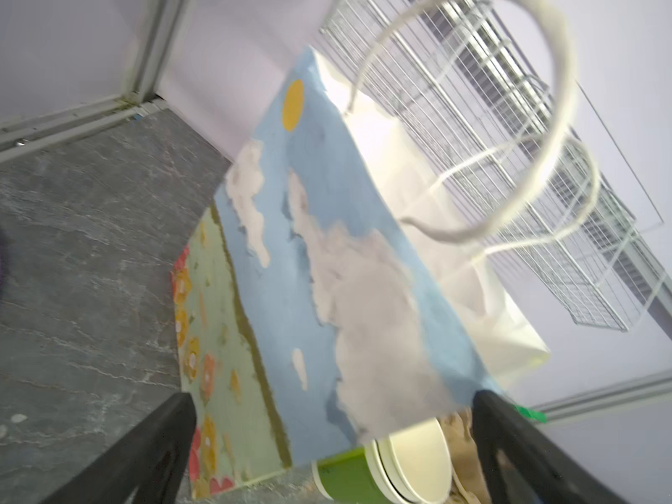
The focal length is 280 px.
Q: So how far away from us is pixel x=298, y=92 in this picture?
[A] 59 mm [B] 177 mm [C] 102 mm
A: [B] 177 mm
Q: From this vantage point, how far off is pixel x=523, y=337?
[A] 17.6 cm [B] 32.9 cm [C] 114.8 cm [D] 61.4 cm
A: [A] 17.6 cm
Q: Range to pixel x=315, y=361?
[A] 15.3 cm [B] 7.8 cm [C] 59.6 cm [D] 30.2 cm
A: [A] 15.3 cm
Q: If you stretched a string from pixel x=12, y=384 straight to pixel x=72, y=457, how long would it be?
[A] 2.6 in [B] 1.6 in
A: [A] 2.6 in
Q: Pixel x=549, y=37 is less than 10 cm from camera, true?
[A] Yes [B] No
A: [A] Yes
